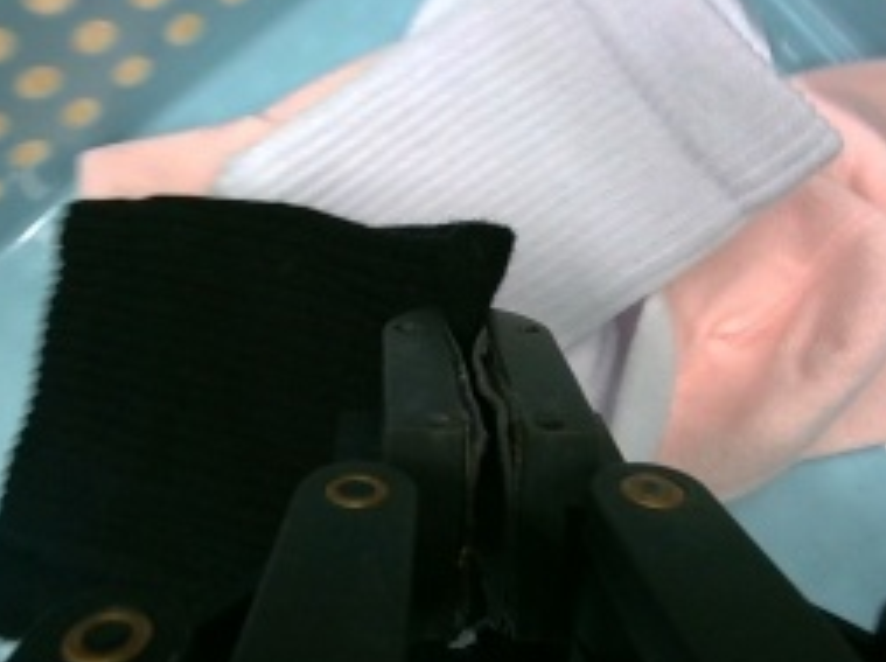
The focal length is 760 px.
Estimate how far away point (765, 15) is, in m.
0.17
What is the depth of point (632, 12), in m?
0.15
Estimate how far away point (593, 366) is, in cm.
15.0
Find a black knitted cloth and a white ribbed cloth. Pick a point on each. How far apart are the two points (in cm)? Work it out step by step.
Black knitted cloth: pixel (222, 306), depth ≈ 14.4 cm
White ribbed cloth: pixel (579, 117), depth ≈ 14.8 cm
Offset across the image ≈ 7.8 cm
Depth offset = 14.8 - 14.4 = 0.4 cm
Straight-line distance = sqrt(offset across the image^2 + depth offset^2) = sqrt(7.8^2 + 0.4^2) = 7.8 cm
